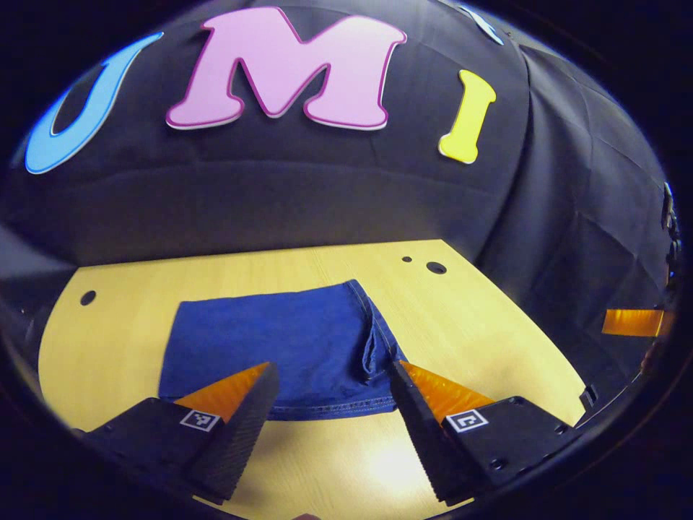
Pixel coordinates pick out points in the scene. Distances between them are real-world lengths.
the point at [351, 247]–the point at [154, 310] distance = 50.2 cm
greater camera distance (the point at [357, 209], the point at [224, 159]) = the point at [357, 209]
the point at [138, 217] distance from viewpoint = 30.4 cm
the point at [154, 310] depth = 33.2 cm
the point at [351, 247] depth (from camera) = 60.3 cm
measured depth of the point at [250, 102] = 25.3 cm
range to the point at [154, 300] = 35.0 cm
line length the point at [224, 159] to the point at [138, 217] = 22.2 cm
